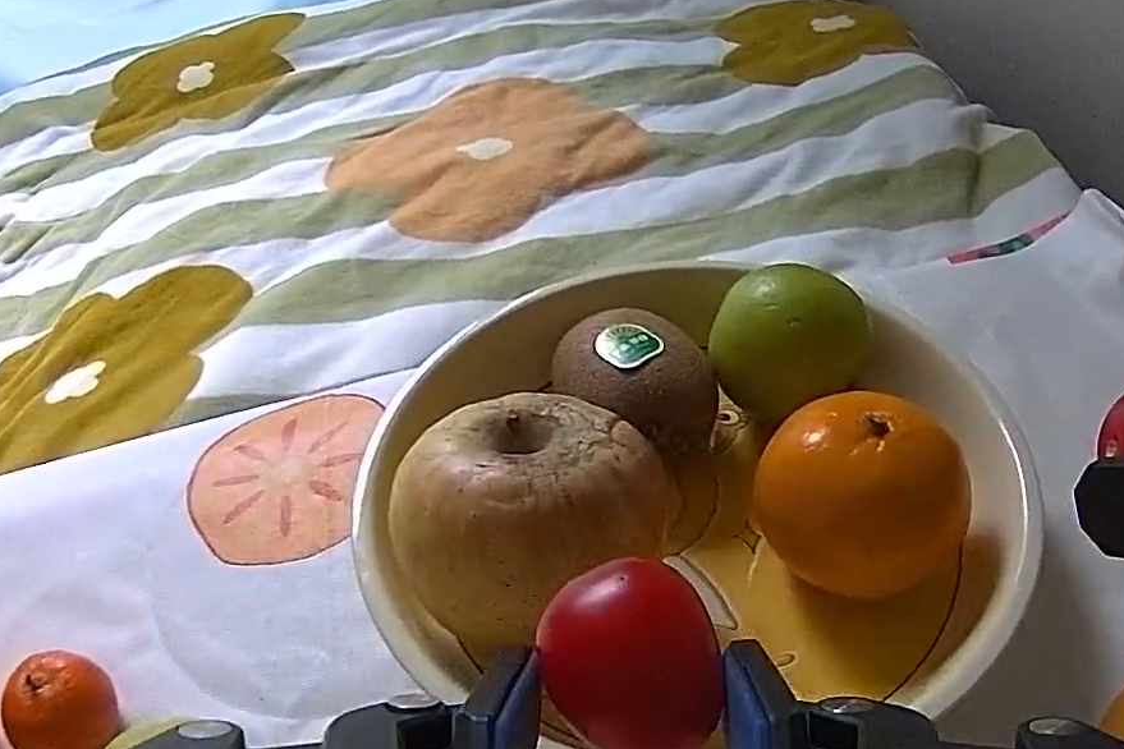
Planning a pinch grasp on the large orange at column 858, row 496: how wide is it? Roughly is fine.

0.06 metres.

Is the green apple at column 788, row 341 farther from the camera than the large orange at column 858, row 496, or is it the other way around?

The green apple.

